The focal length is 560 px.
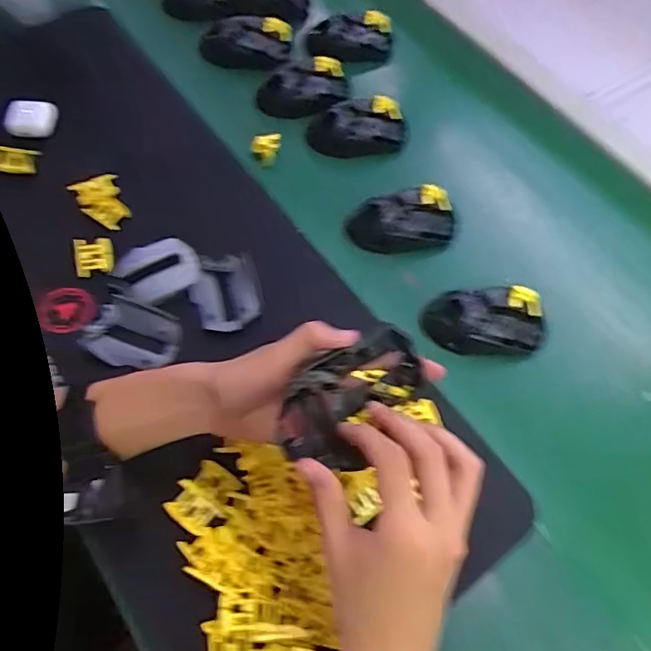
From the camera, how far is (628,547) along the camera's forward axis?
629 millimetres

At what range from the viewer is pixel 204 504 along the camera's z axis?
1.476ft

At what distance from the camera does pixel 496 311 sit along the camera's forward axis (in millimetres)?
541

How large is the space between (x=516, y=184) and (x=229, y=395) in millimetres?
476

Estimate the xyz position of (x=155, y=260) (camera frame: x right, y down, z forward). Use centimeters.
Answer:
(-16.1, -6.1, 53.2)

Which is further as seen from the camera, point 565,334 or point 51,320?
point 565,334

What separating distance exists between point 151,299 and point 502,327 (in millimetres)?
330

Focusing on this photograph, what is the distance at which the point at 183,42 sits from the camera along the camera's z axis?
28.95 inches

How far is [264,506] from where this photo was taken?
435mm

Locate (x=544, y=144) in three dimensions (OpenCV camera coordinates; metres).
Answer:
(0.265, -0.219, 0.685)

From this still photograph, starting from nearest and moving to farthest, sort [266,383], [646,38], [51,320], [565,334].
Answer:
[266,383]
[51,320]
[565,334]
[646,38]

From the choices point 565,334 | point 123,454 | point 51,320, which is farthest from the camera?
point 565,334

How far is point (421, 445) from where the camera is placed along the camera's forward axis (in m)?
0.343

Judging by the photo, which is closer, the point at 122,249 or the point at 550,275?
the point at 122,249

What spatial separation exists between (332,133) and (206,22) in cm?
24.1

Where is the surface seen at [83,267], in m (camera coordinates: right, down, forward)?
(-0.234, -0.056, 0.543)

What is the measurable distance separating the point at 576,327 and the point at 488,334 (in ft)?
0.519

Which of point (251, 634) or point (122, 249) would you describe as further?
point (122, 249)

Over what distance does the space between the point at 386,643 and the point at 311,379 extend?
6.44 inches

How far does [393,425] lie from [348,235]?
284 millimetres

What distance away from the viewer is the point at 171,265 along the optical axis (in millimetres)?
532

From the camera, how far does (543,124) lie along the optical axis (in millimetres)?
687

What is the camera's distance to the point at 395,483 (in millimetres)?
335
